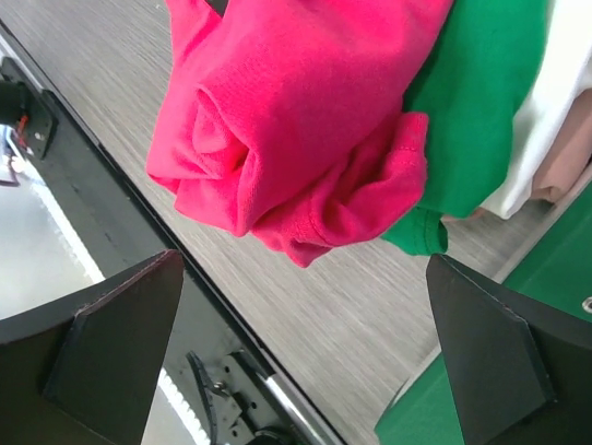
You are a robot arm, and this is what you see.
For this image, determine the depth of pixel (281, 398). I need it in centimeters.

36.2 centimeters

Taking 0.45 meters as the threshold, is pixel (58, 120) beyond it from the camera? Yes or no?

yes

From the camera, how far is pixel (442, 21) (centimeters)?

15.8 centimeters

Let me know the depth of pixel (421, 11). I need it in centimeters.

14.8 centimeters

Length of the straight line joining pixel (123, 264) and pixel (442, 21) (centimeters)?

43.6 centimeters

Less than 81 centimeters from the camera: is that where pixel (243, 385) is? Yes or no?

yes

